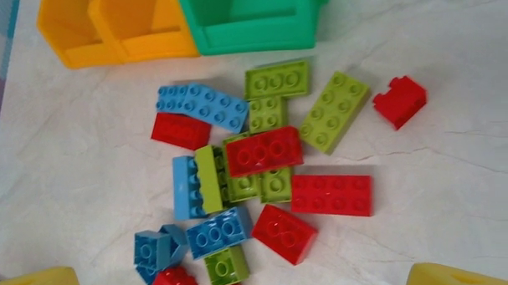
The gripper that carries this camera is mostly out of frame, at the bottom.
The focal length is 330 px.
- Do you know how far the fingertips are from the legos? Reply in plain English.
- Around 7.7 inches, I'd say.
- Does the TCP fall short of the green container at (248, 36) after 4 inches along its heading? Answer yes or no.
- Yes
- Is the gripper's aim off the green container by no more than 1 inch? Answer yes or no.
- No
